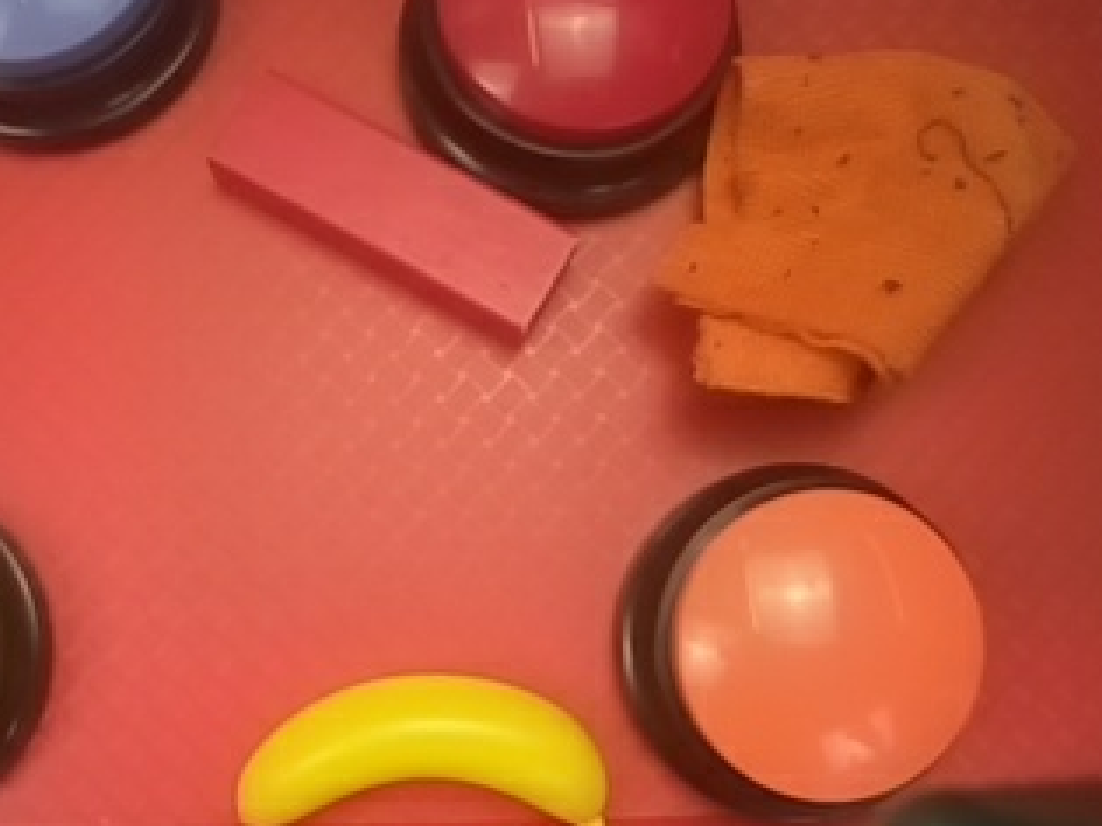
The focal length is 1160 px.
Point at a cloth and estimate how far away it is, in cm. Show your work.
Pixel: (869, 222)
Edge pixels: (700, 179), (988, 277)
Apparent span = √((988 - 700)² + (277 - 179)²) = 304 px
Physical span ≈ 7.8 cm
Depth = focal length × physical span / apparent span = 1160 × 7.8 / 304 = 29.8 cm
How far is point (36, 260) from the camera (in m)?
0.316
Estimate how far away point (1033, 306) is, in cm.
30.7
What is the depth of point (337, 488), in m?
0.309
